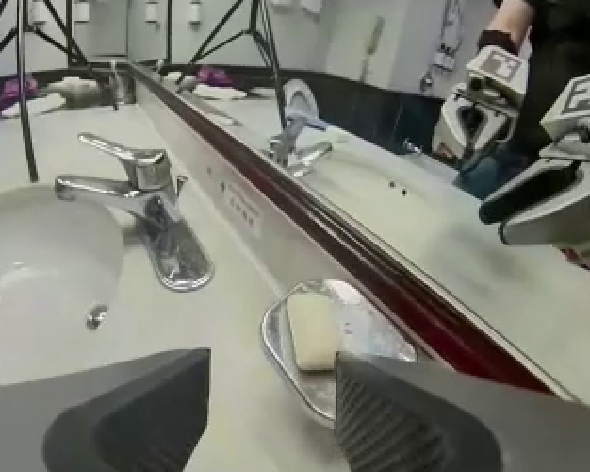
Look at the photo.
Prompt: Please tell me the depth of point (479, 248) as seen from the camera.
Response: 493 mm

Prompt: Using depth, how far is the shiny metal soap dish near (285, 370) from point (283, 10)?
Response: 1928 mm

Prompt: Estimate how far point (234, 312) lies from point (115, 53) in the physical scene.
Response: 1699 mm

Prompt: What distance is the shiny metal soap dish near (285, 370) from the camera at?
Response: 174 mm

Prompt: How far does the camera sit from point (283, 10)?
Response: 1427 mm

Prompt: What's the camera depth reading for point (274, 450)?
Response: 199 mm

